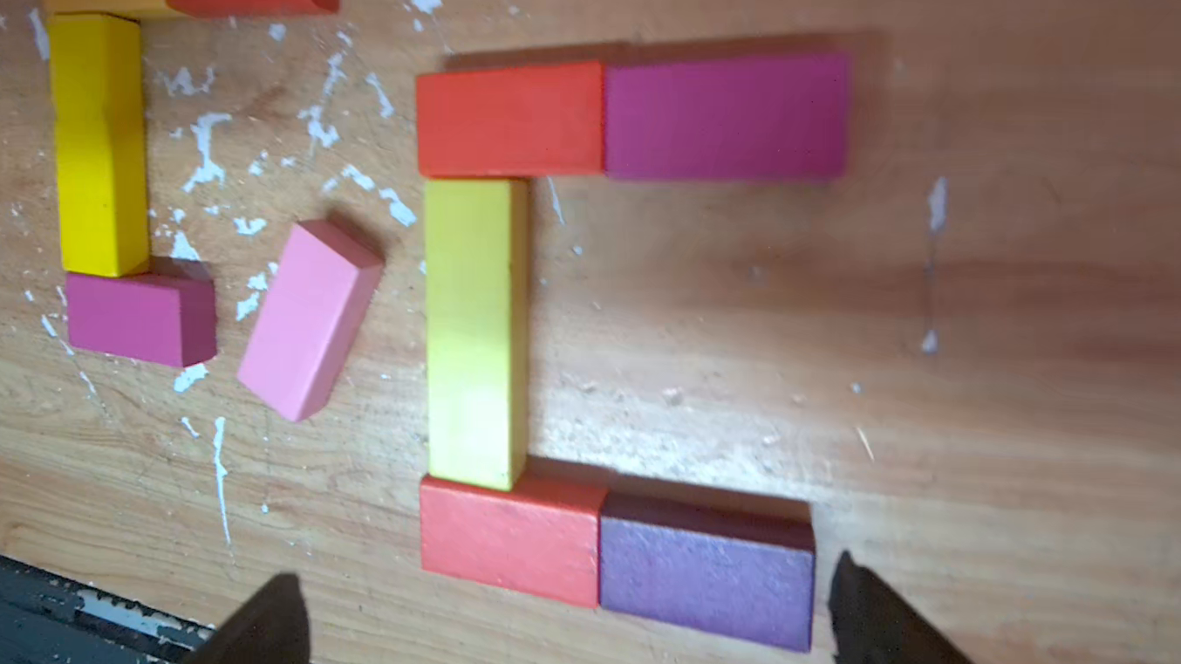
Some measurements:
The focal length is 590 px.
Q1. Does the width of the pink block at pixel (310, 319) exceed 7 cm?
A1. No

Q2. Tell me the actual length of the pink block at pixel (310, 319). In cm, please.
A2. 6.7 cm

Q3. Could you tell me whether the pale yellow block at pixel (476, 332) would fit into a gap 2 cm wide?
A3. No

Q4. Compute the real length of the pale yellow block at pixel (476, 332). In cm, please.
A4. 8.9 cm

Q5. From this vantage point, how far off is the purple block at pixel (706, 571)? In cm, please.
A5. 16.5 cm

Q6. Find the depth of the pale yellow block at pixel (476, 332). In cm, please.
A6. 18.0 cm

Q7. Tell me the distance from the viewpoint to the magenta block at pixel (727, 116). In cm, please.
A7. 15.0 cm

